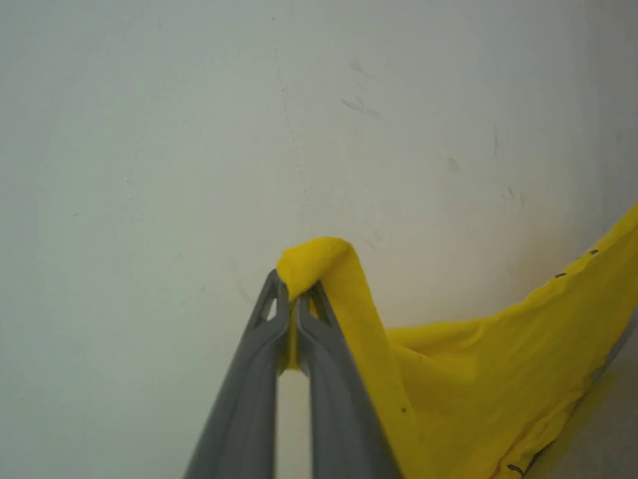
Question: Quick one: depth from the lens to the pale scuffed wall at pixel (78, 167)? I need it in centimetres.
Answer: 15.0cm

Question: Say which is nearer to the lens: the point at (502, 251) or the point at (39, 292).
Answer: the point at (39, 292)

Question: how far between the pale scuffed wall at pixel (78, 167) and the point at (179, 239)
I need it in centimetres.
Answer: 5.9cm

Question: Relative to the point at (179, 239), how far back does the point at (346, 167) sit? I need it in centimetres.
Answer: 4.0cm

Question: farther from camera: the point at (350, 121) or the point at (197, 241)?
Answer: the point at (350, 121)

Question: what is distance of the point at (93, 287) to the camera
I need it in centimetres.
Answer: 15.8cm

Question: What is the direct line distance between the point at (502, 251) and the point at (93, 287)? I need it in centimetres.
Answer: 30.9cm

